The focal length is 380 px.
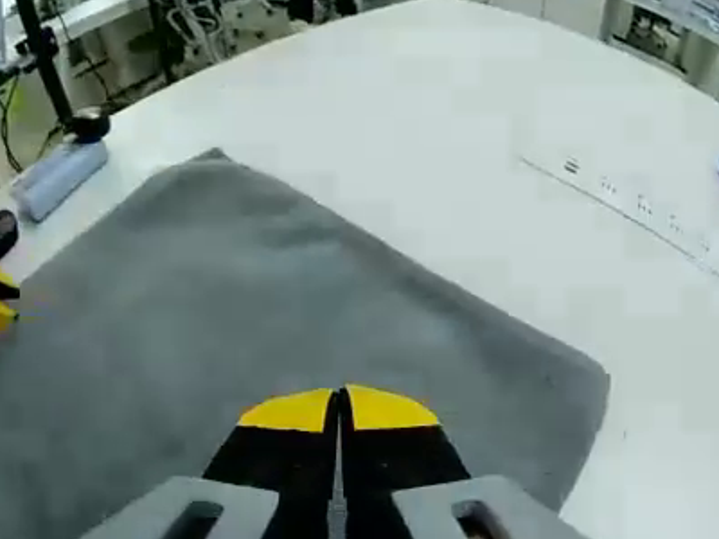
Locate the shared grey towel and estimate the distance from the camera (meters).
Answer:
(236, 320), 0.221 meters

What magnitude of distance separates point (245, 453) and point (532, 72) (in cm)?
57.0

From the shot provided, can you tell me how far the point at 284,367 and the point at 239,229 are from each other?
0.12 metres

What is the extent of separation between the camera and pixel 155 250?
0.834ft

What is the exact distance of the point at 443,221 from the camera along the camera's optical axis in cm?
27.2

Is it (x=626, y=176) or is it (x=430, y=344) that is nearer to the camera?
(x=430, y=344)

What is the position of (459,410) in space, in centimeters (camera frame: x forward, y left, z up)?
(18.7, -5.3, -7.5)

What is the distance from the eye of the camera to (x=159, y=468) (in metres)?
0.16

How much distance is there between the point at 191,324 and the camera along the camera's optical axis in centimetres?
21.8

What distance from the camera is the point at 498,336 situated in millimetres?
213

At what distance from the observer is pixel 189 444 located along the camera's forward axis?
6.71 inches

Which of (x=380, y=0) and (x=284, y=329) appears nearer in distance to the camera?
(x=284, y=329)

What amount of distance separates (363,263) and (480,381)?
10.6 cm

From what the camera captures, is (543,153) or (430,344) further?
(543,153)

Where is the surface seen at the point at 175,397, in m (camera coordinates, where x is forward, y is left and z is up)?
(0.187, 0.101, -0.076)

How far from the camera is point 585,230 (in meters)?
0.26

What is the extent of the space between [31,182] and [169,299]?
0.22m

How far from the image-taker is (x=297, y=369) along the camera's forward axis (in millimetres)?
202
